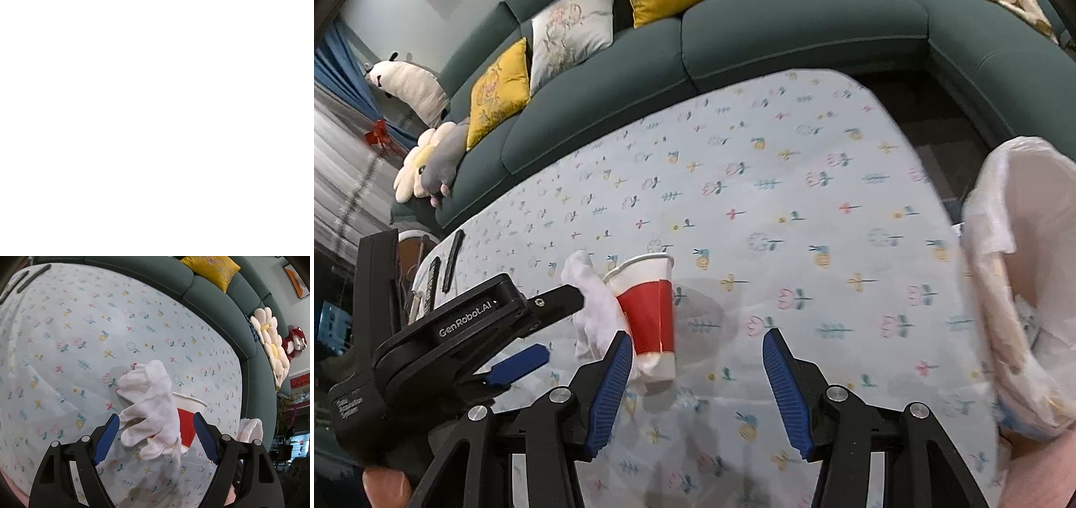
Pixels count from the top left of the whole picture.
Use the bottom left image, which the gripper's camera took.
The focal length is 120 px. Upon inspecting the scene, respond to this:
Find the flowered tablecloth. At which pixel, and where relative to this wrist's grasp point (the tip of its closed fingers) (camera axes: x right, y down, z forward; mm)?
(87, 337), offset (-114, -109, 36)

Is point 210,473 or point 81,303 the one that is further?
point 210,473

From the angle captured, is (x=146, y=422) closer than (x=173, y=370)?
Yes

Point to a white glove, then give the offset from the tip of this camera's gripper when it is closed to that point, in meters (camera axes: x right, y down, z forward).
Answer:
(153,402), offset (-0.002, -0.010, 0.009)

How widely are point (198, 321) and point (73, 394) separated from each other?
350mm

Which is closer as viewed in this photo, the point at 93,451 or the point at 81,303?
the point at 93,451

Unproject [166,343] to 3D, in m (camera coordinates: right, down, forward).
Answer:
(0.023, -0.078, 0.231)

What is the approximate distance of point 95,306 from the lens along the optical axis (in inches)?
7.19

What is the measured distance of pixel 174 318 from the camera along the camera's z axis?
0.260 meters

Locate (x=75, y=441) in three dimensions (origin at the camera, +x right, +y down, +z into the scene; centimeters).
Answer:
(-11.5, 8.6, 12.8)

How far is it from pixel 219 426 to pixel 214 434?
8.34 inches

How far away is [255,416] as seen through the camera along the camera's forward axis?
51.5 cm

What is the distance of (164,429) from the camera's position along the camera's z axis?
137 millimetres

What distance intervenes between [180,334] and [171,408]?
18.4 cm

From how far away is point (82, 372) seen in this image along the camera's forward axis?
155 mm

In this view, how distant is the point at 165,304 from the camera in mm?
263

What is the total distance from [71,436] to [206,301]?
2.623ft

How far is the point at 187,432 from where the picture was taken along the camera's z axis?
5.99 inches

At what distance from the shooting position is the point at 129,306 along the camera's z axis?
21.6 centimetres
